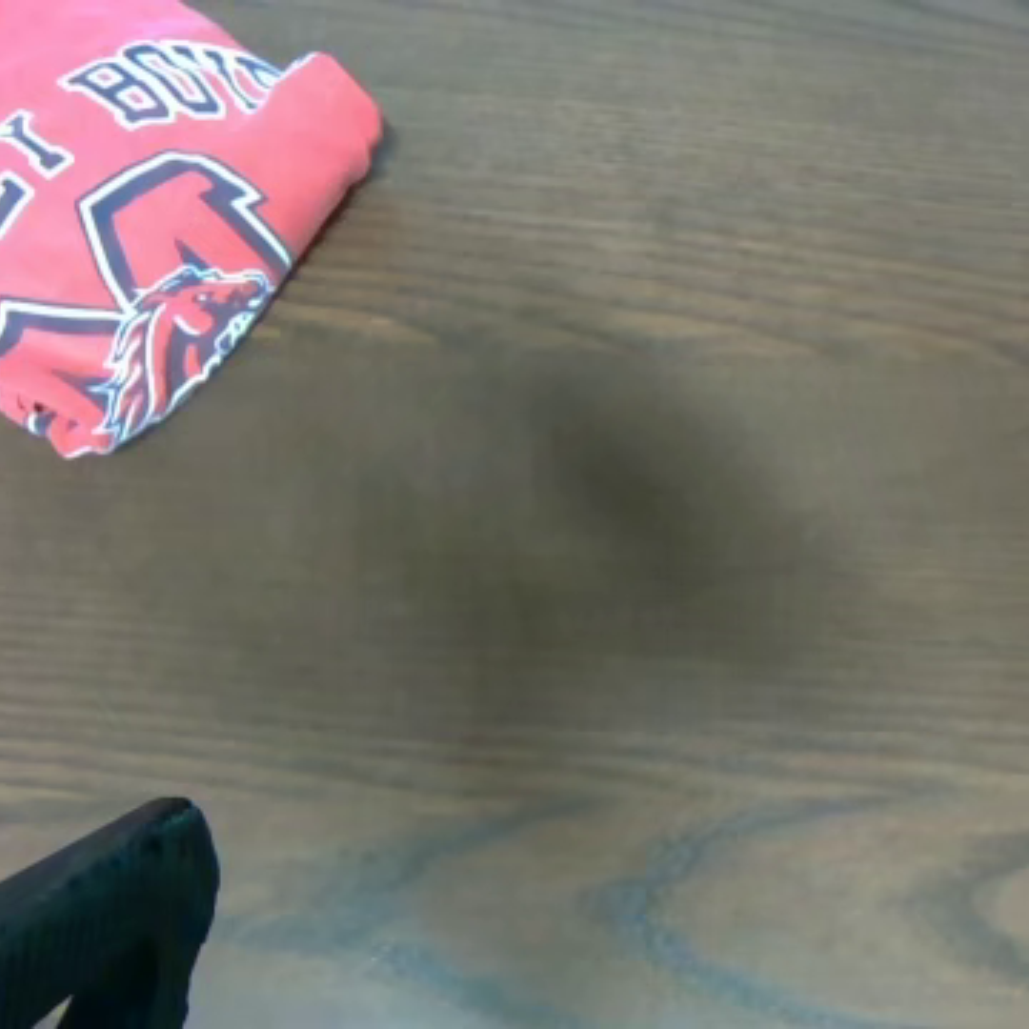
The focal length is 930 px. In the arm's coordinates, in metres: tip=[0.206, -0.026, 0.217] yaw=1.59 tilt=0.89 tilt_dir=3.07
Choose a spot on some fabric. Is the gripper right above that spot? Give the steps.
Fabric: at (52, 181)
Where the gripper would land: (569, 907)
Offset right in the picture ≈ -0.199 m
Offset up in the picture ≈ 0.238 m
Picture right, in the arm's axes = (cos(yaw), sin(yaw)) = (cos(1.59), sin(1.59)) = (-0.019, 1.000)
Picture up, in the arm's axes = (-sin(yaw), cos(yaw)) = (-1.000, -0.019)
Move = offset right · picture right + offset up · picture up = -0.199 · (-0.019, 1.000) + 0.238 · (-1.000, -0.019) = (-0.234, -0.204) m
Target = tip + move = (0.206, -0.026) + (-0.234, -0.204) = (-0.028, -0.230) m
Length of the move = √((-0.234)² + (-0.204)²) = 0.310 m
Lined up (within 0.02 m)? 0.310 ≥ 0.02, so no
